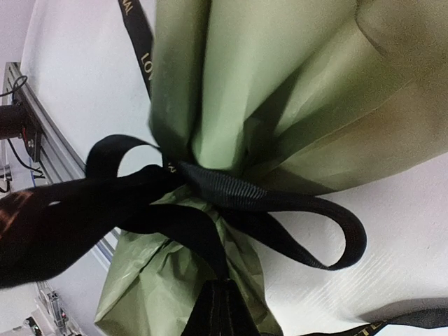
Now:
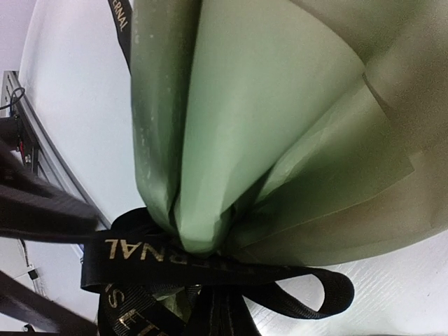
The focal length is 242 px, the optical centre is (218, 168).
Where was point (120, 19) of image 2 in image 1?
[125, 4]
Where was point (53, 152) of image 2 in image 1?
[56, 134]
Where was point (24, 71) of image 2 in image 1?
[26, 61]
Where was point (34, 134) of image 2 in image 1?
[37, 120]
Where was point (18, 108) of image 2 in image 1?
[20, 96]
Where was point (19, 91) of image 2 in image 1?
[21, 79]
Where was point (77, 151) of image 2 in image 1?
[81, 131]
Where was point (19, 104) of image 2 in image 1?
[21, 92]
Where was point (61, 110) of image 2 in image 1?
[65, 93]
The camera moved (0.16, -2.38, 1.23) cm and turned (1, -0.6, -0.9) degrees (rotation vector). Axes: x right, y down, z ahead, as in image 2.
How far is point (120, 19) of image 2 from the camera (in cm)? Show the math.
In image 1: (125, 4)
Lens distortion: too large to triangulate
Estimated depth ≈ 17.8 cm
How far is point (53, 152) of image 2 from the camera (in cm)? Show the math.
In image 1: (56, 134)
Lens distortion: too large to triangulate
Estimated depth ≈ 28.6 cm
